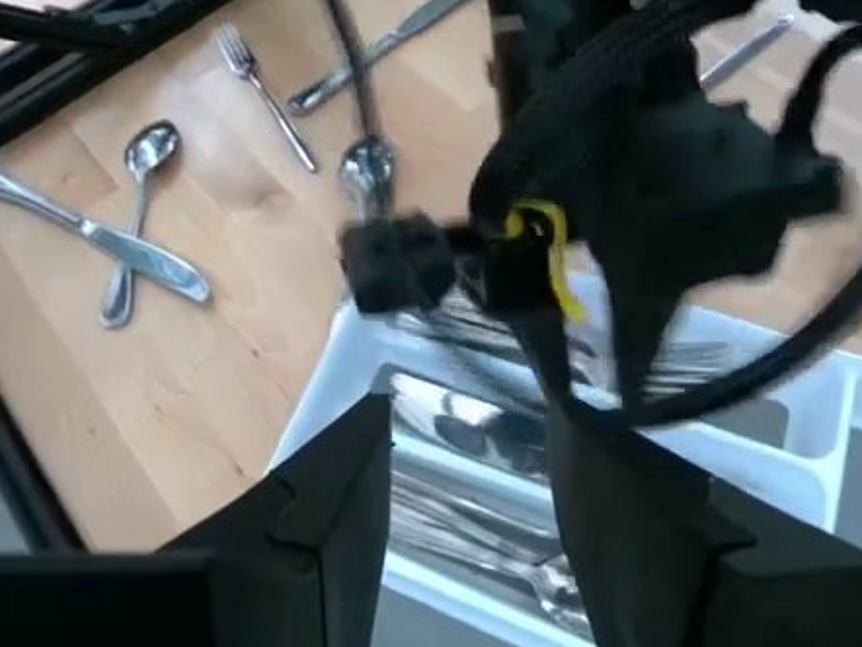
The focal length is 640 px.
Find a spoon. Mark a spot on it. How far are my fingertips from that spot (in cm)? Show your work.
Where the fingertips would meet: at (480, 421), depth ~ 10.9 cm
Spoon: at (369, 164), depth ~ 46.6 cm
Ahead = object depth - fingertip depth = 46.6 - 10.9 = 35.7 cm
Right of the fingertips ~ -4.7 cm
Down from the fingertips ~ -12.8 cm
Total distance = sqrt(ahead**2 + right**2 + down**2) = sqrt(35.7**2 + (-4.7)**2 + (-12.8)**2) = 38.2 cm
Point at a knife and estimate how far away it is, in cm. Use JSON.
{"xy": [305, 102], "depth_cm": 50.1}
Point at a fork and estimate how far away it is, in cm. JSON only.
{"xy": [244, 67], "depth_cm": 52.4}
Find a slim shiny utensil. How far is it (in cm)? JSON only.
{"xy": [139, 254], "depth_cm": 45.4}
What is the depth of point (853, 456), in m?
0.344
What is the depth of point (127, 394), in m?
0.416
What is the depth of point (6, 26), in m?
0.463
